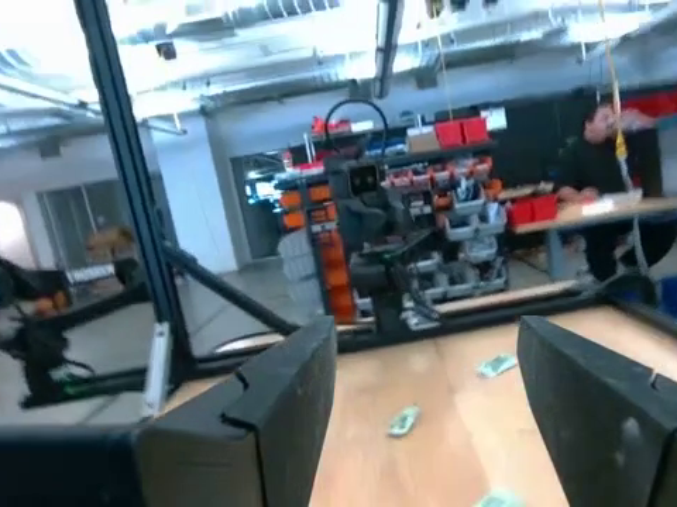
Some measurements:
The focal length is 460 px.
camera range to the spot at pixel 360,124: 3328 millimetres
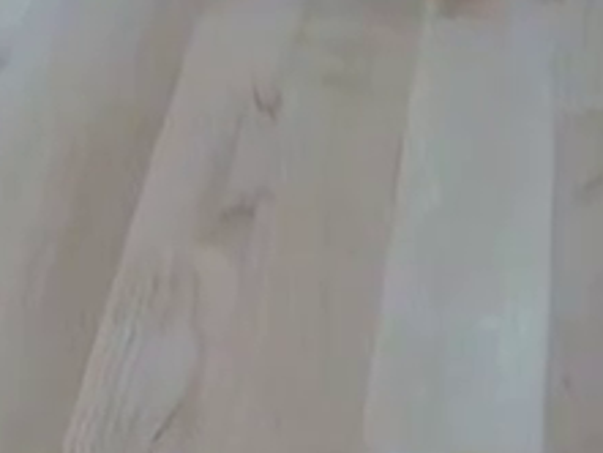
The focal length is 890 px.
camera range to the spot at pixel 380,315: 261 millimetres
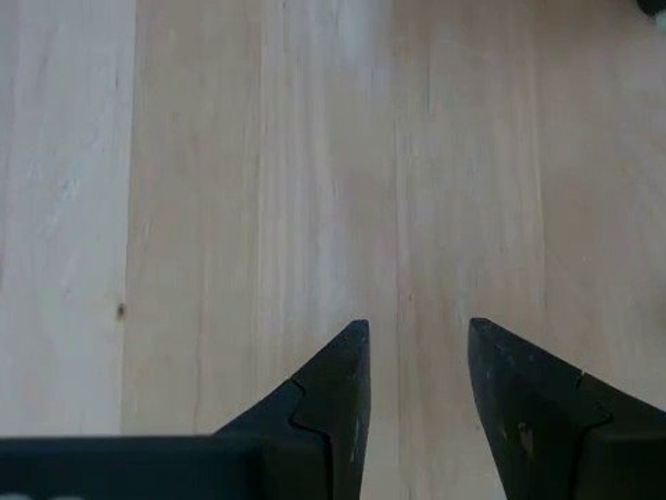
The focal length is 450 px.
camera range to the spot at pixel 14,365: 166 millimetres
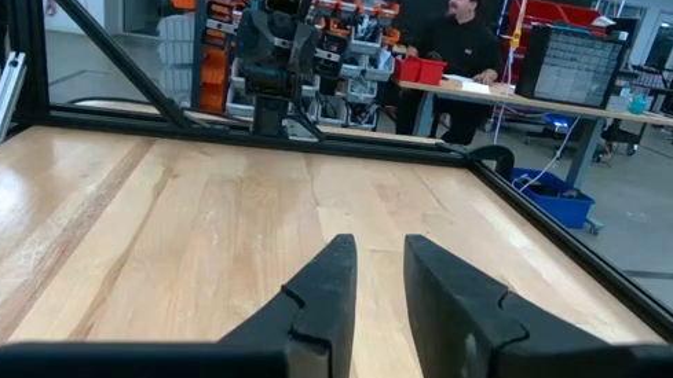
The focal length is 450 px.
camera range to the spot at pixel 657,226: 3075 millimetres
